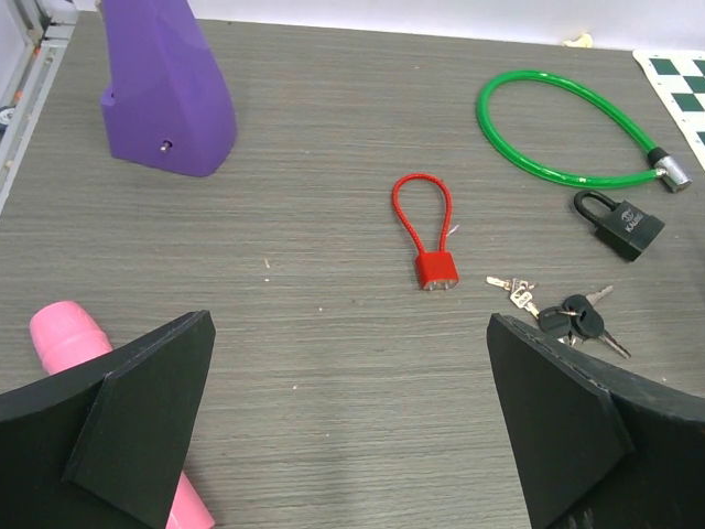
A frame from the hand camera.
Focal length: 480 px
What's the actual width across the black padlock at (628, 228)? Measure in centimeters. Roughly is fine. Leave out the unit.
5
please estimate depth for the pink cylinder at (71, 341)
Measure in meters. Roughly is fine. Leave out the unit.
0.34
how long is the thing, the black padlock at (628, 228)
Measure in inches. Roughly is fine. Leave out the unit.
3
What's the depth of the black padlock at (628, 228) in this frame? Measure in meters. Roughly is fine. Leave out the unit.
0.48
